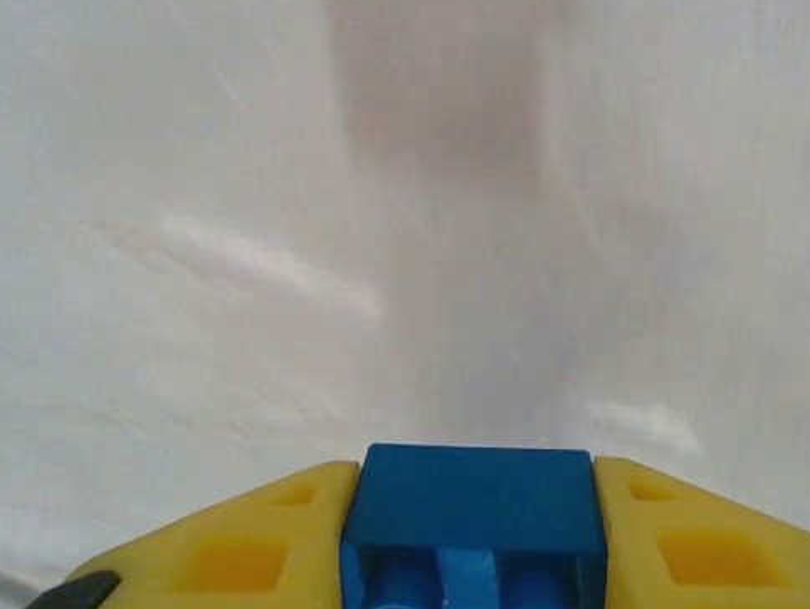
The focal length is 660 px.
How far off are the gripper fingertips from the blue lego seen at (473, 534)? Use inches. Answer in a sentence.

I'd put it at 0.8 inches.

